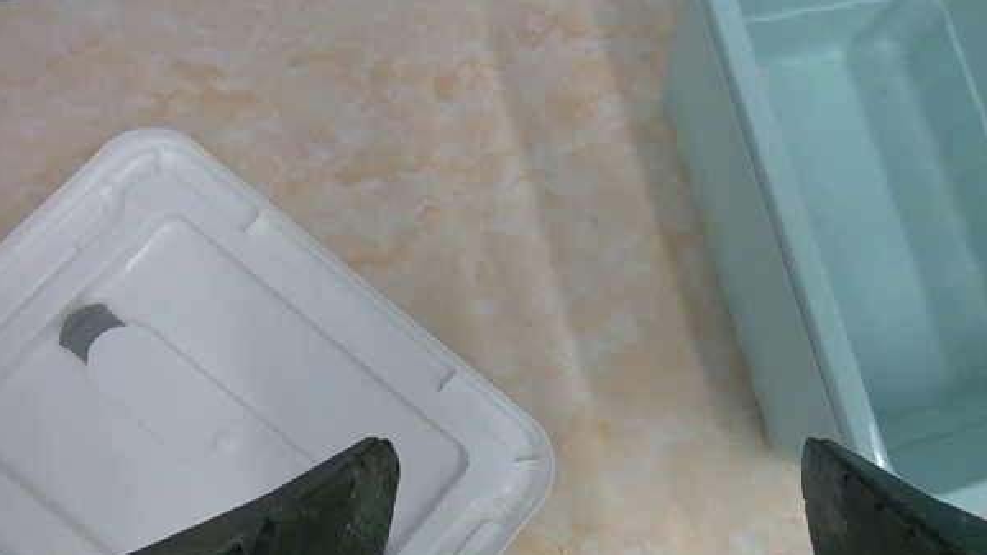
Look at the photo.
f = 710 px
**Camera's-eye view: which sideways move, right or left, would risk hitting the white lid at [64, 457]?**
left

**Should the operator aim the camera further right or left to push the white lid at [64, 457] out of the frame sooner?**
right

